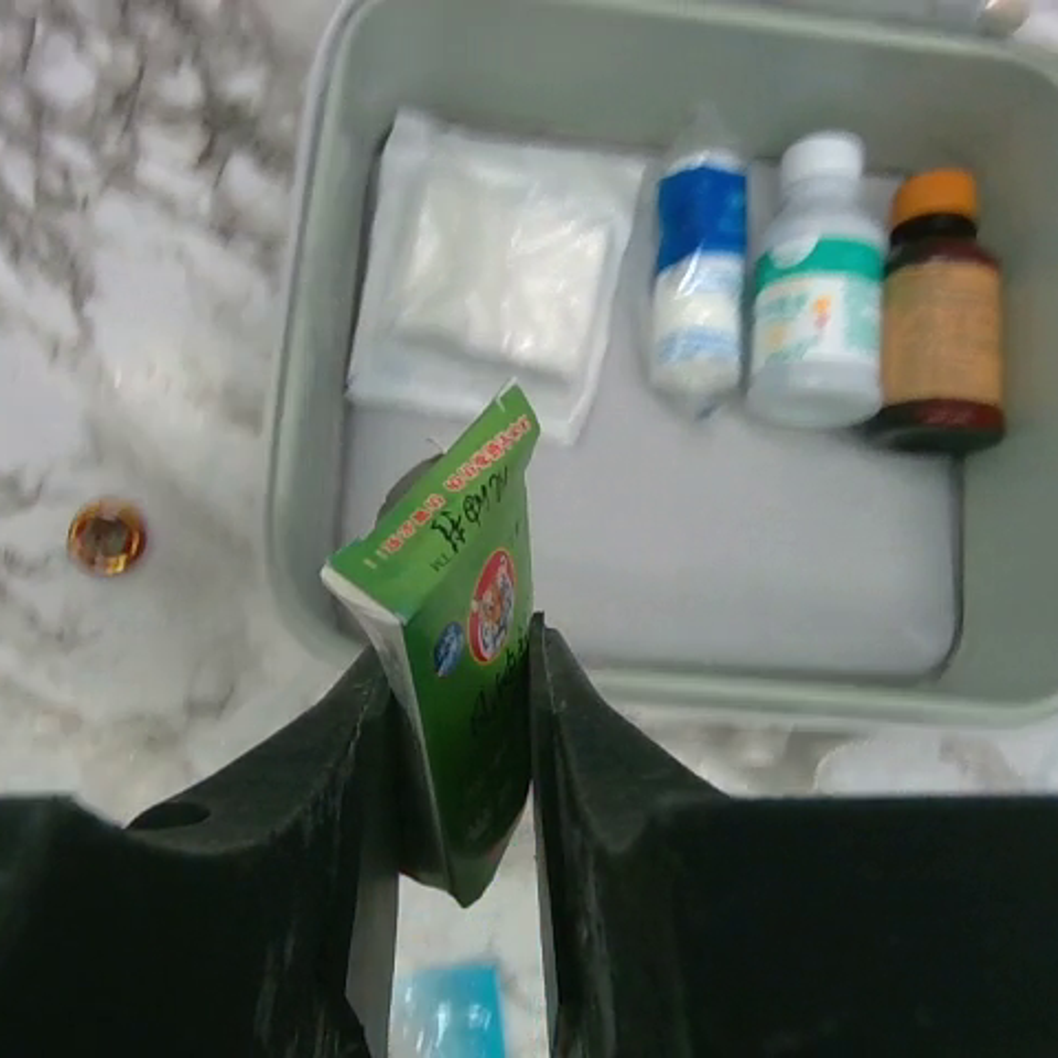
[request] Checking: how far is the printed packet located at (435, 583) from my camera right now? No need to be exact. Spell it out.
[reply] Four inches
[request] is the brown bottle located at (944, 369) thinner than 0.6 inches across
Return a boolean.
[reply] False
[request] What does the brown bottle located at (944, 369) measure lengthwise? No need to be exact. Spell it out.
[reply] Four inches
[request] What's the depth of the brown bottle located at (944, 369) in this frame? No need to be exact. Spell it out.
[reply] Twelve inches
